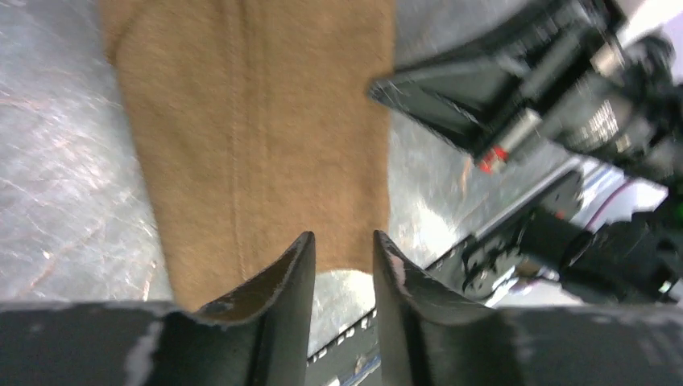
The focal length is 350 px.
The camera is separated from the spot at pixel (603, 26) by 15.8 cm.
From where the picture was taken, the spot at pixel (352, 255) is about 29.5 cm away.
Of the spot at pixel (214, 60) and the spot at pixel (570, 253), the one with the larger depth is the spot at pixel (570, 253).
